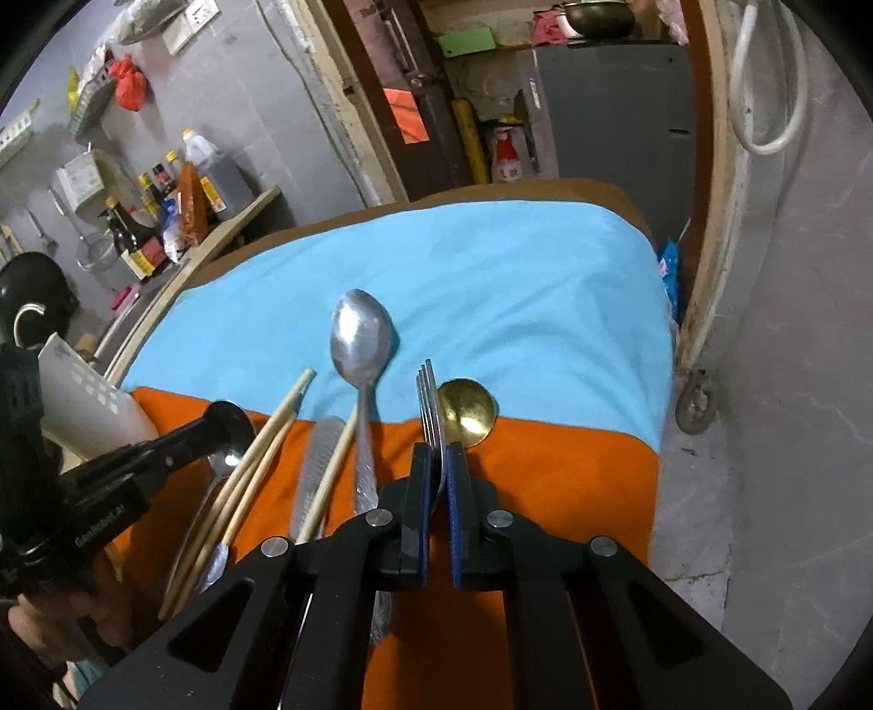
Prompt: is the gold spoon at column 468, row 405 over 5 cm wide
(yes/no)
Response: no

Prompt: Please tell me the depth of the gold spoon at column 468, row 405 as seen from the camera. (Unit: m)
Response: The gold spoon at column 468, row 405 sits about 0.137 m away.

